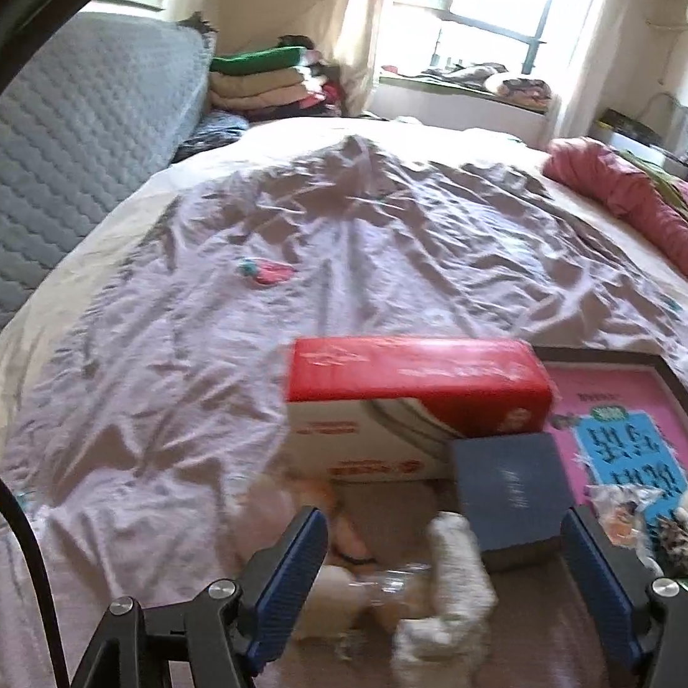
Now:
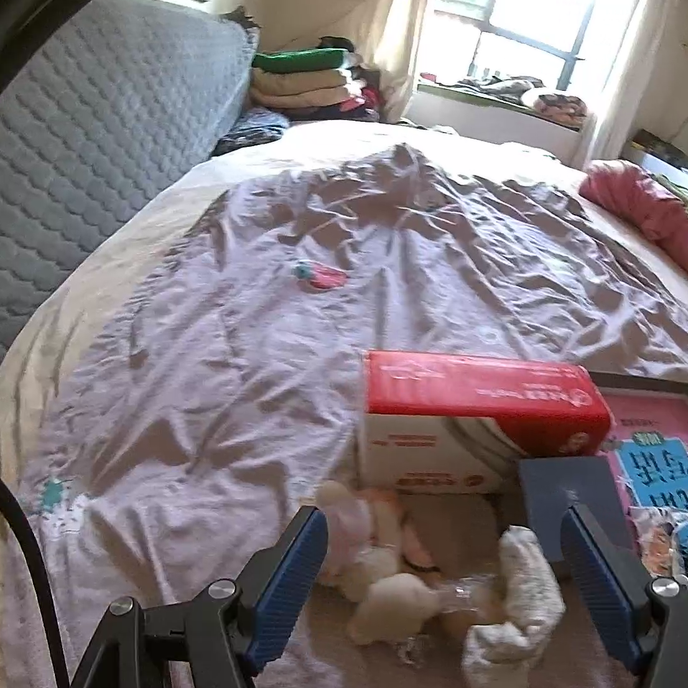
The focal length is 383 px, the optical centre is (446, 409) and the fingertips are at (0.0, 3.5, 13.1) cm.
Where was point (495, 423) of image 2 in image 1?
[420, 404]
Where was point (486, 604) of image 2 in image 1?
[418, 597]
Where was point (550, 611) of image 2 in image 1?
[473, 605]
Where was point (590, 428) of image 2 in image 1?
[528, 403]
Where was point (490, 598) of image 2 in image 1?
[423, 590]
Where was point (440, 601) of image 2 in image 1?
[365, 594]
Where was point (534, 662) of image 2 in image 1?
[479, 658]
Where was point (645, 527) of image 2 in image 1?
[604, 507]
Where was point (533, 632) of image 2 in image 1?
[453, 628]
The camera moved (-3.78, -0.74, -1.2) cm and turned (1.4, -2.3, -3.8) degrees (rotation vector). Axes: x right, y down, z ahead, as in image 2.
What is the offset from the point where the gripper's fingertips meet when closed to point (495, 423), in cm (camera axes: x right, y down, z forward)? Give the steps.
Same point in image 1: (420, 404)
Lens distortion: small
With the camera's turn undone = (420, 404) rotated by (-1.4, 2.3, 3.8) degrees = (435, 412)
Disparity in x = 435 − 495 = -60 px
Pixels from centre = 435 − 446 = -11 px
Depth = (focal length × move right − pixels from centre × move ahead) ÷ disparity = (383 × (-3.78) − (-11) × (-1.2)) ÷ (-60) = (-1447.74 − 13.2) ÷ (-60) = -1460.94 ÷ (-60) = 24.3 cm
Right of the camera = (x − centre x) × depth ÷ focal length = (495 − 446) × 24.3 ÷ 383 = 3.1 cm
Down from the camera = (y − centre y) × depth ÷ focal length = (423 − 409) × 24.3 ÷ 383 = 0.9 cm
Offset = (right, down, depth) − fingertips = (3.1, 0.9, 24.3) − (0.0, 3.5, 13.1) = (3.1, -2.6, 11.2) cm
Would closing now pinch that exact spot? no
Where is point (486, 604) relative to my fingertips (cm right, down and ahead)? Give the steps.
Same point in image 1: (418, 597)
Lens distortion: too large to triangulate
Depth ≈ 19.8 cm
Right of the camera ≈ 2.3 cm
Down from the camera ≈ 11.2 cm
Offset = (right, down, depth) − fingertips = (2.3, 11.2, 19.8) − (0.0, 3.5, 13.1) = (2.3, 7.7, 6.7) cm
Would closing now pinch that exact spot? no
